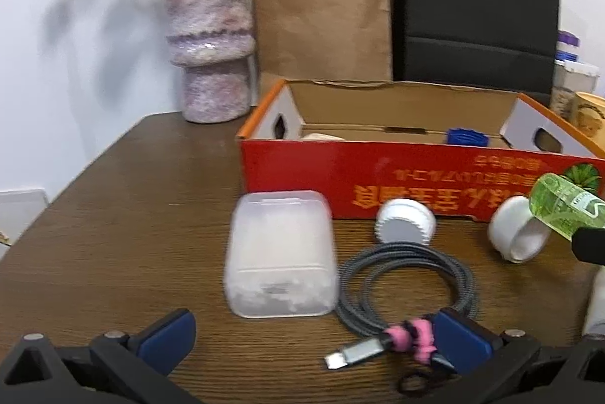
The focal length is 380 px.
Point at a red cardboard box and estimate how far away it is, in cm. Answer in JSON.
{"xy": [393, 152], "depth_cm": 26.7}
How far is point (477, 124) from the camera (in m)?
0.471
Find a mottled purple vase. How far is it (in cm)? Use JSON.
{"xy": [210, 36], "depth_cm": 45.4}
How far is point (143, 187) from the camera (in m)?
0.369
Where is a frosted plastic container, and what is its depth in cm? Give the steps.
Pixel: (279, 259)
Edge pixels: (227, 256), (334, 252)
Apparent size = √((334 − 227)² + (256 − 252)²) = 107 px
Real size ≈ 6.2 cm
Depth = focal length × real size ÷ apparent size = 380 × 6.2 ÷ 107 = 22.0 cm
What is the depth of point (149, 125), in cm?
55.2
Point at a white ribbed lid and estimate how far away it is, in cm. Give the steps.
Pixel: (402, 220)
Edge pixels: (376, 219), (435, 223)
Apparent size = √((435 − 376)² + (223 − 219)²) = 59 px
Real size ≈ 4.2 cm
Depth = focal length × real size ÷ apparent size = 380 × 4.2 ÷ 59 = 27.1 cm
